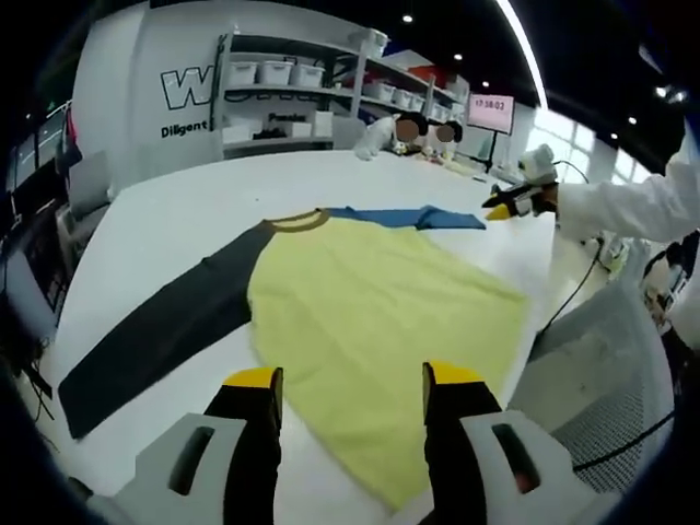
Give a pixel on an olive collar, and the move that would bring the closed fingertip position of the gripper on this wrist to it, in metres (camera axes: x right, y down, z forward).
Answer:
(298, 222), offset (-0.104, -0.125, 0.296)

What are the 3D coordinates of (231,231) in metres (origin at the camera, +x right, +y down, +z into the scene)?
(-0.223, -0.056, 0.373)

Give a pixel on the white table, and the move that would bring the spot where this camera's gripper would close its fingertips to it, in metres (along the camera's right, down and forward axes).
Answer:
(164, 209), offset (-0.474, -0.183, 0.298)

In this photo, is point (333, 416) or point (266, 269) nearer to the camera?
point (333, 416)

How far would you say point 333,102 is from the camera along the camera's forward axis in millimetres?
2528

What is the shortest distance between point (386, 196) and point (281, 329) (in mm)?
496

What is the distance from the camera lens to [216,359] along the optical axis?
18.3 centimetres

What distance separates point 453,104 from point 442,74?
2.497ft

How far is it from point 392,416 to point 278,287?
19.7 cm

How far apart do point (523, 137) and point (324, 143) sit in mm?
4593

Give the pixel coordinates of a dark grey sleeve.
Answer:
(153,338)

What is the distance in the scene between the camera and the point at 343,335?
0.234 metres

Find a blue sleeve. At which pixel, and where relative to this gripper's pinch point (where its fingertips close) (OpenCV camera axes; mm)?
(421,218), offset (151, -149, 374)

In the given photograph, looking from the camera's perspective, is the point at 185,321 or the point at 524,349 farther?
the point at 524,349

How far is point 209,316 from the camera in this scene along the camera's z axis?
22.1 centimetres

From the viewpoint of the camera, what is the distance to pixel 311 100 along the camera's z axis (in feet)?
7.855

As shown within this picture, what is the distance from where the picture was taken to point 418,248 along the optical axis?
0.401m

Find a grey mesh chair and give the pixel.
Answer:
[613, 361]

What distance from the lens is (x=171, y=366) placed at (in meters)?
0.158

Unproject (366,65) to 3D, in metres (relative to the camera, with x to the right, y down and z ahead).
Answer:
(0.147, -2.507, 2.155)

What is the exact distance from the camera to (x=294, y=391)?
0.176 metres

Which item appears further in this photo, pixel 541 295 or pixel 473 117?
pixel 473 117
